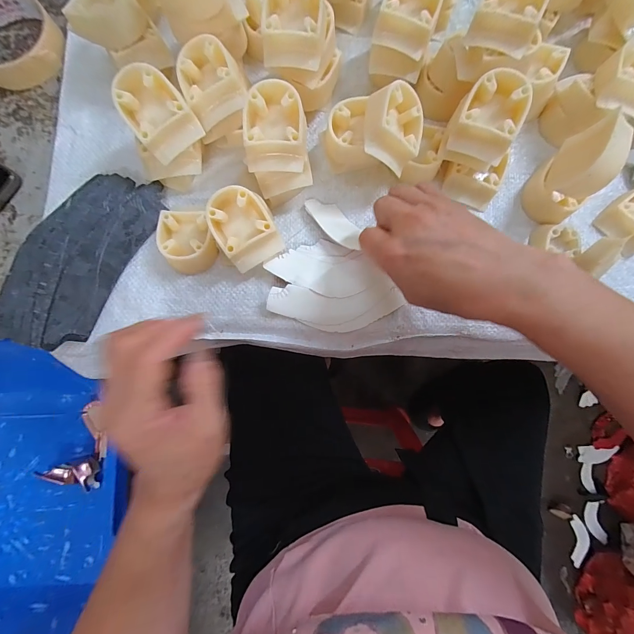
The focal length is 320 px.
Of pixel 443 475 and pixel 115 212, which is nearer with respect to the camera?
pixel 115 212

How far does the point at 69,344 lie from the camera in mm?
264

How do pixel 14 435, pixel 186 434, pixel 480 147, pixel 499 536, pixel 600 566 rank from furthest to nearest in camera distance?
pixel 600 566 → pixel 14 435 → pixel 499 536 → pixel 480 147 → pixel 186 434

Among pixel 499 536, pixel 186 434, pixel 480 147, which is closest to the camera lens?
pixel 186 434

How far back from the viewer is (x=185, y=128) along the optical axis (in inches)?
10.01

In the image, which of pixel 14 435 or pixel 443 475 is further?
pixel 14 435

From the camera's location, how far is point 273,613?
26.1 cm

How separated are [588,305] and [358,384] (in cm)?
82.0

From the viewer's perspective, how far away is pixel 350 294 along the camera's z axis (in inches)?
10.75

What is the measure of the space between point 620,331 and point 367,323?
0.161 metres

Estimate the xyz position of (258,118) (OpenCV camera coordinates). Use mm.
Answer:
(-46, -158, 252)

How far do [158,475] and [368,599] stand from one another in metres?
0.178

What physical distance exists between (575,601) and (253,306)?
1.308 meters

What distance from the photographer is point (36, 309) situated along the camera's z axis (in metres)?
0.258

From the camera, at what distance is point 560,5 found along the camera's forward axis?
29.8 centimetres

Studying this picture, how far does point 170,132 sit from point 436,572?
15.76 inches

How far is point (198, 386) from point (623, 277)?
368mm

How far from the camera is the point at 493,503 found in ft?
1.298

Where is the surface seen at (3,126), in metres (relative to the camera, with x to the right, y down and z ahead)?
(-0.302, -0.184, 0.305)

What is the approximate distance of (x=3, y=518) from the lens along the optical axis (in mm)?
492

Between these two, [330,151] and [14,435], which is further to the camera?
[14,435]

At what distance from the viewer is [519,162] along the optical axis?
0.981ft

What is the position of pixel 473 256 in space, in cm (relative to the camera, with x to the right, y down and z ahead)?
(9.4, -3.6, 18.9)
